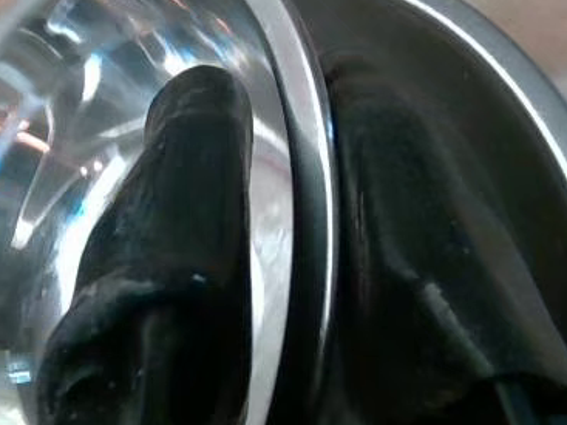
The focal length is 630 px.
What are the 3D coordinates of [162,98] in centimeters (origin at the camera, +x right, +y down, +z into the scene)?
(-1.7, -1.6, 8.7)

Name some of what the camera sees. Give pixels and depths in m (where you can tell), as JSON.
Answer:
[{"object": "bowl", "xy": [48, 183], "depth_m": 0.163}, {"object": "plate", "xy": [512, 153]}]

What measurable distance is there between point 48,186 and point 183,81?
89mm

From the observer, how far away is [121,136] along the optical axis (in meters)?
0.151

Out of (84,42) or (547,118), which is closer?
(547,118)

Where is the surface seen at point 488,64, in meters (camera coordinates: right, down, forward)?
(0.042, -0.030, 0.126)

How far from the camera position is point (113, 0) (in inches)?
5.18

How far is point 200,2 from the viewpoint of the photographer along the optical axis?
0.360 feet

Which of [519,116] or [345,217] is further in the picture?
[519,116]

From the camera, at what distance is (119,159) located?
152 mm

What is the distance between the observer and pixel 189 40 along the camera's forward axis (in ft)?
0.410

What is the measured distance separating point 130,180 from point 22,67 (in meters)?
0.099

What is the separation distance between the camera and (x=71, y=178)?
0.160 metres

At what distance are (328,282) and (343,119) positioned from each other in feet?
0.063

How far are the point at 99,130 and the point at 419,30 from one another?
0.081 m

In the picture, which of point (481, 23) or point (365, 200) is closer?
point (365, 200)

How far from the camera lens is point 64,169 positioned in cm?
16.1

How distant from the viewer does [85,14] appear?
138mm
